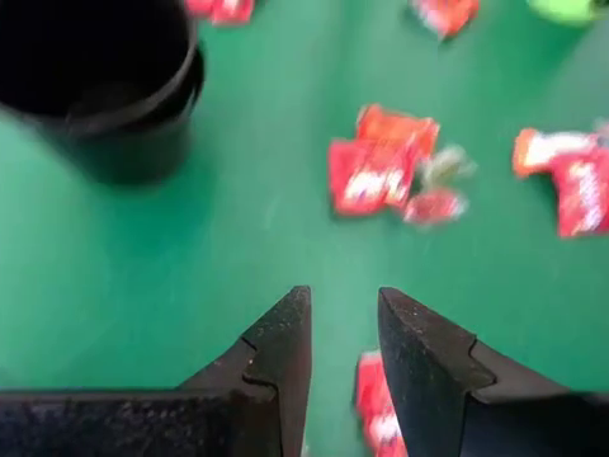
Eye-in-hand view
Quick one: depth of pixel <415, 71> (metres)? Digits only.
0.425
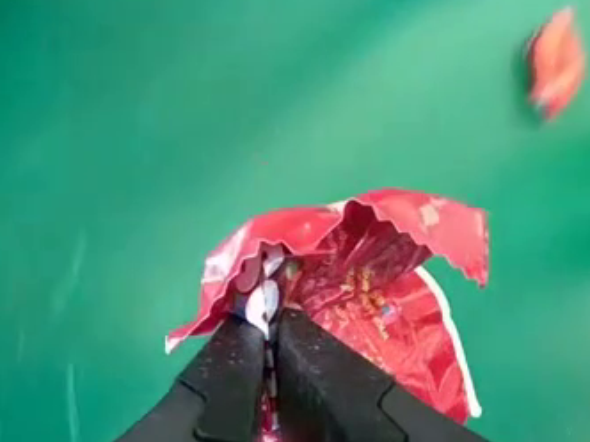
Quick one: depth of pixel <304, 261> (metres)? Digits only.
0.111
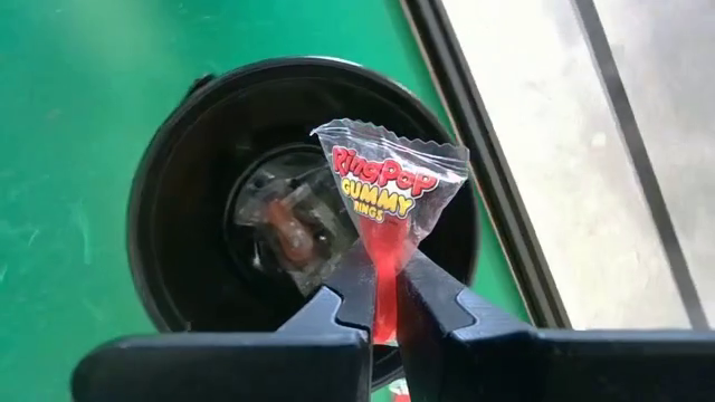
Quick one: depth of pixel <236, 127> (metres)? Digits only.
0.186
